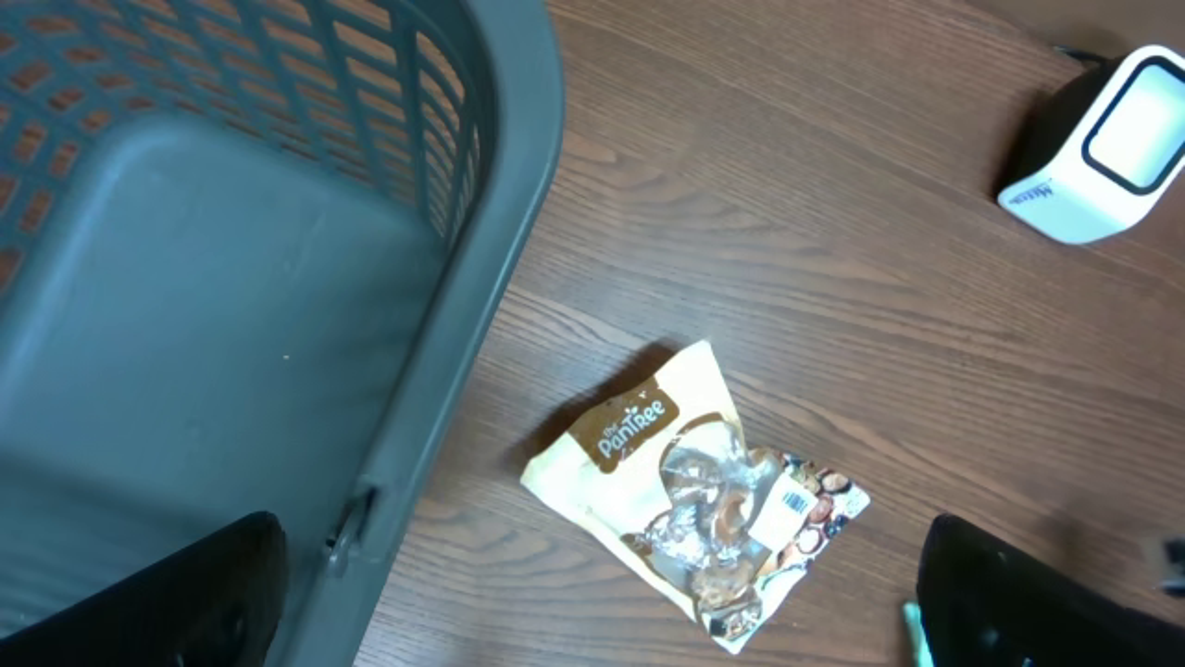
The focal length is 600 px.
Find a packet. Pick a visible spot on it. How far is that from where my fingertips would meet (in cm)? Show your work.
Where the fingertips would meet: at (589, 548), depth ≈ 9.5 cm
Packet: at (713, 512), depth ≈ 41.5 cm
Forward = object depth − fingertip depth = 41.5 − 9.5 = 32.0 cm
Right of the fingertips ≈ 8.2 cm
Down from the fingertips ≈ 8.8 cm
Distance = √(forward² + right² + down²) = √(32.0² + 8.2² + 8.8²) = 34.2 cm
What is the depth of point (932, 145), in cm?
49.7
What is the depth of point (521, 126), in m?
0.157
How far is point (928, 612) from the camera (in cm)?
8.7
